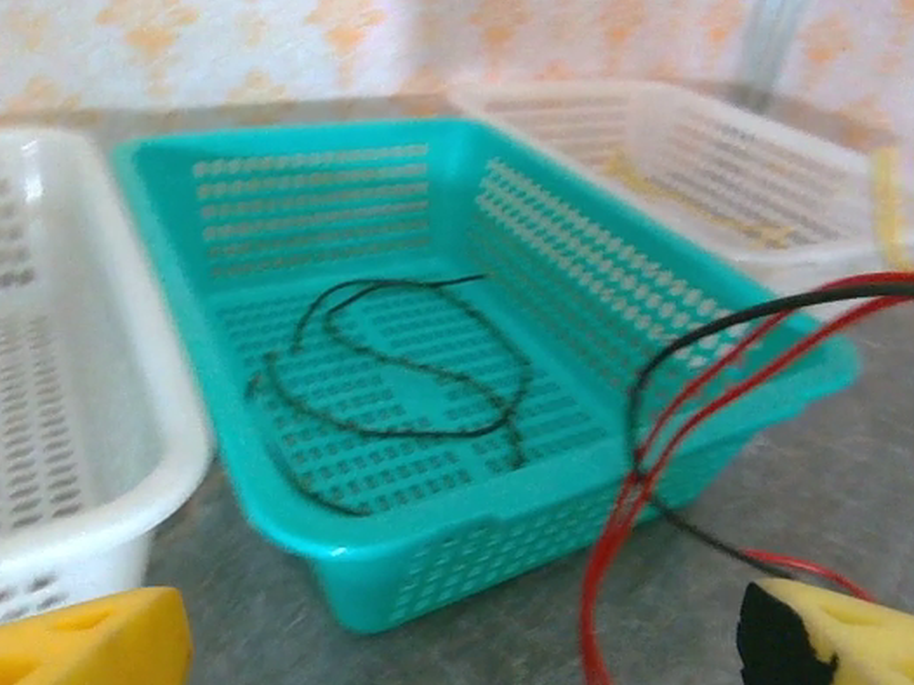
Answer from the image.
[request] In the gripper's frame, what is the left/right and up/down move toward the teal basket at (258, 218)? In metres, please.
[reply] left: 0.138 m; down: 0.038 m
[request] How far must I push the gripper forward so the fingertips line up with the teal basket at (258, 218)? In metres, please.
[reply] roughly 0.387 m
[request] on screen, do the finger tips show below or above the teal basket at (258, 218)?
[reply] below
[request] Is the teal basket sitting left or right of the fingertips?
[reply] left
